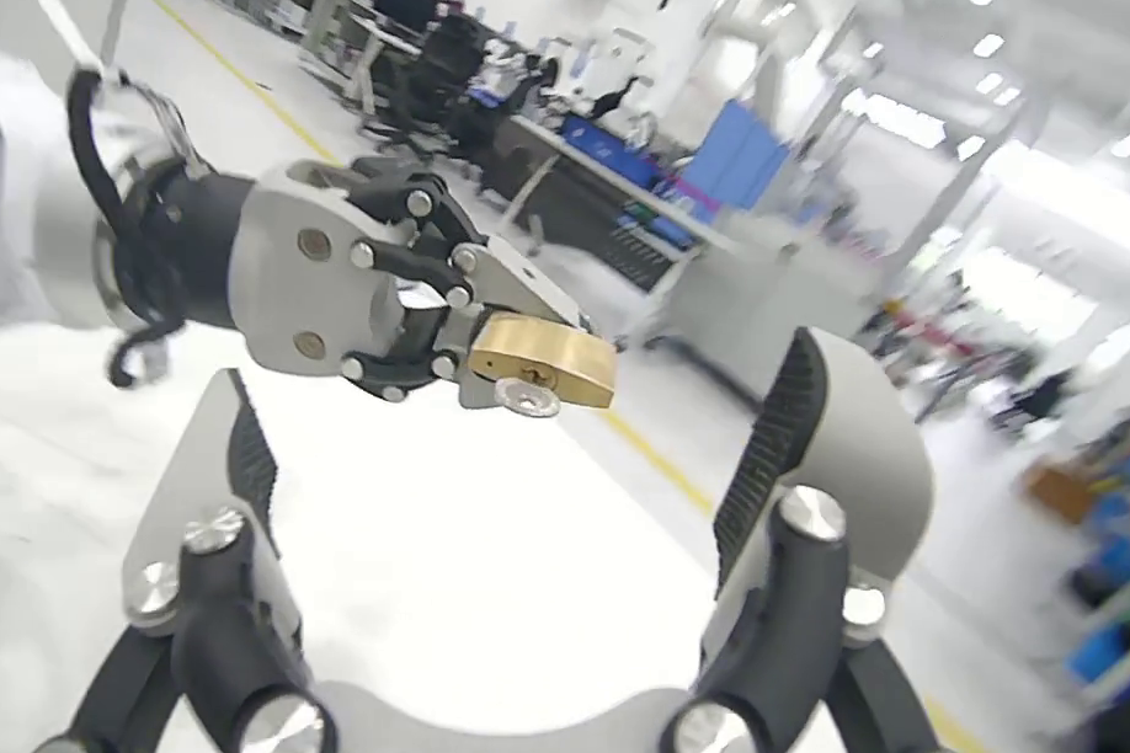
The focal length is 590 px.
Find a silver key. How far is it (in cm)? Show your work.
Location: (532, 395)
Edges: (494, 388), (559, 410)
Size in pixels = sqrt((559 - 494)^2 + (410 - 388)^2) = 69 px
Actual size: about 2.5 cm
Depth = focal length * actual size / size in pixels = 590 * 2.5 / 69 = 21.4 cm
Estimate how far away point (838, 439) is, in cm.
10.1
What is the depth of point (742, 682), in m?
0.07
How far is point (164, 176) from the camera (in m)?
0.23
